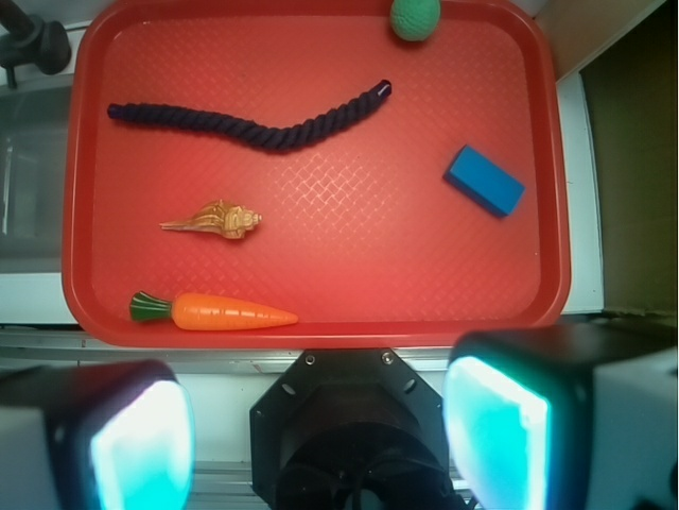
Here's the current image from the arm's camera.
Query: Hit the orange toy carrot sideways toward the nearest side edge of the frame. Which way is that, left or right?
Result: Left.
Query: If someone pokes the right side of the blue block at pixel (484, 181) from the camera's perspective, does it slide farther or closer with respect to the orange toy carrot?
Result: Closer.
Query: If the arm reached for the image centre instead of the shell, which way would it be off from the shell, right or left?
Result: Right.
